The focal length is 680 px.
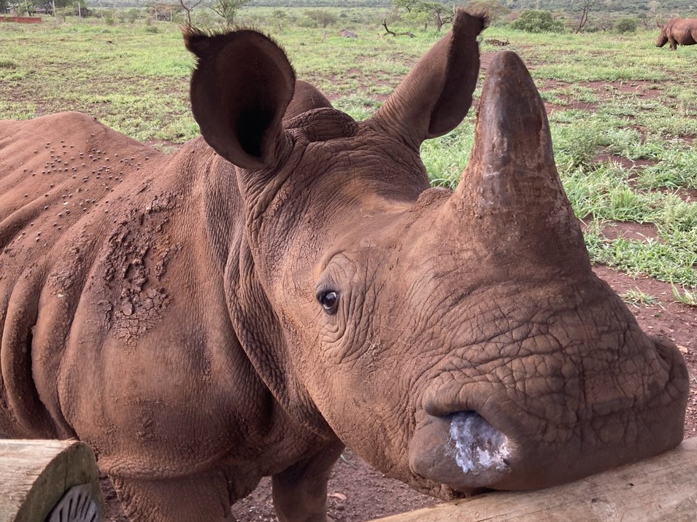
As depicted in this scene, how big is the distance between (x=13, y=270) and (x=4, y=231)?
0.28 metres

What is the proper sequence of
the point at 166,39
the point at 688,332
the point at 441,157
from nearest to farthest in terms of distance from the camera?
the point at 688,332, the point at 441,157, the point at 166,39

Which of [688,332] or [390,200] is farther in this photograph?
[688,332]

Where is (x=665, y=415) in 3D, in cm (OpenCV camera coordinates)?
(64, 31, 137)

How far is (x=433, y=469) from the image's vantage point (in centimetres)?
139

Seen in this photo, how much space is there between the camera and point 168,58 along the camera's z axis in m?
18.9

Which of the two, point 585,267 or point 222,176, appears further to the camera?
point 222,176

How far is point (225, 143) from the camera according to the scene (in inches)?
78.7

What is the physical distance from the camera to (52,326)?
2453mm

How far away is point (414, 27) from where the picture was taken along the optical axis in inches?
1445

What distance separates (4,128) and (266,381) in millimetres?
2510

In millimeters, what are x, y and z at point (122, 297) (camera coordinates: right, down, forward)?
(-764, 122, 2337)

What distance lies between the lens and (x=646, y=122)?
413 inches

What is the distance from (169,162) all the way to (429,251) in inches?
56.9

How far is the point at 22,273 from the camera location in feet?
8.70

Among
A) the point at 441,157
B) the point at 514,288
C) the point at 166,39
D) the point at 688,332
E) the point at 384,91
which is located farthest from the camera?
the point at 166,39

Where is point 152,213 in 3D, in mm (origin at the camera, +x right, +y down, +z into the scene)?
(-703, -170, 2465)

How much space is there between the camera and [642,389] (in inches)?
53.5

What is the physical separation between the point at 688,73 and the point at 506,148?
17791 mm

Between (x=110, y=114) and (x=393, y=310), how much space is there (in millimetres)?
10522

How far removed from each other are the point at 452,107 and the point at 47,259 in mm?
1625

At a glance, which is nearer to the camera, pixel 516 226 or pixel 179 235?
pixel 516 226

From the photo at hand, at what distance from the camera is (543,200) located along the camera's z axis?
1.41 meters
